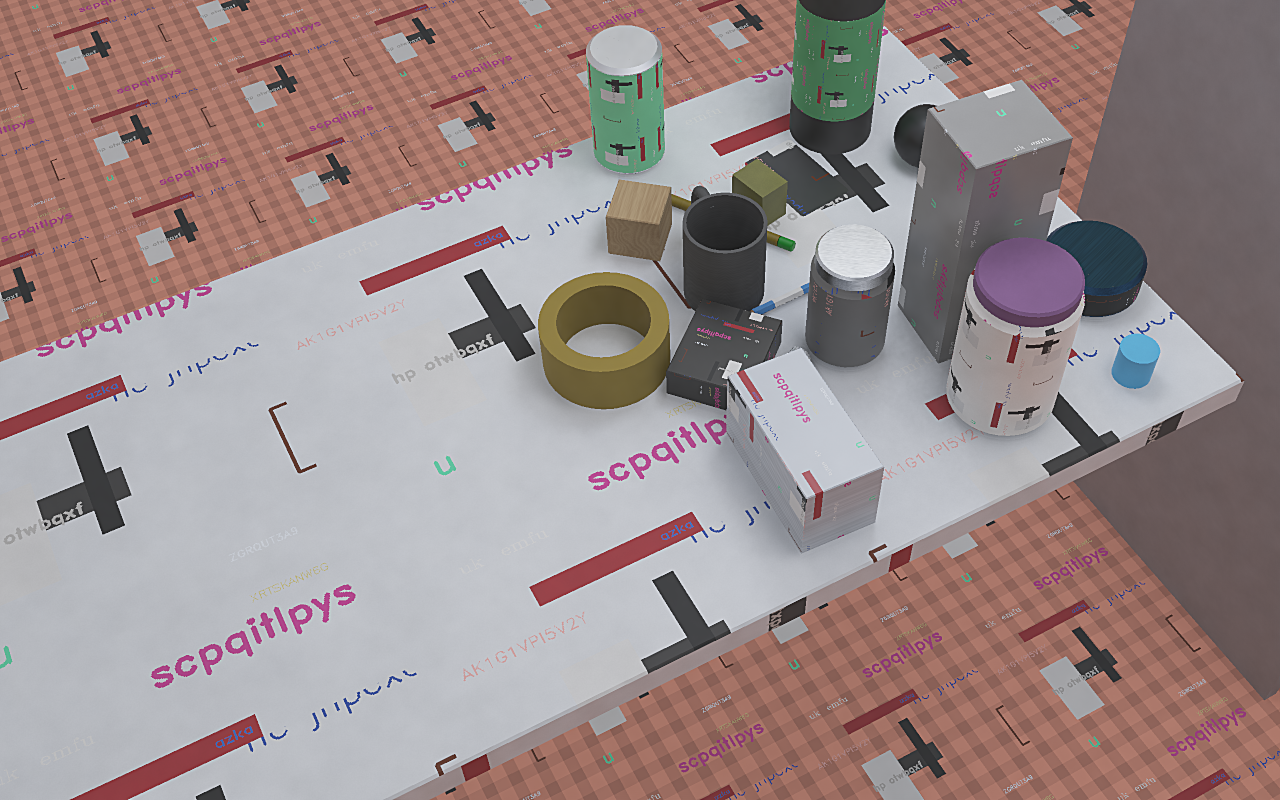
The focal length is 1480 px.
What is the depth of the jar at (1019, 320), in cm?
116.2
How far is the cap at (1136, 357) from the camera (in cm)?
115.1
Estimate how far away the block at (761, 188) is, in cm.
131.0
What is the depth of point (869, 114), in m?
1.344
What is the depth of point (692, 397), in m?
1.184
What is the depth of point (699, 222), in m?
1.231
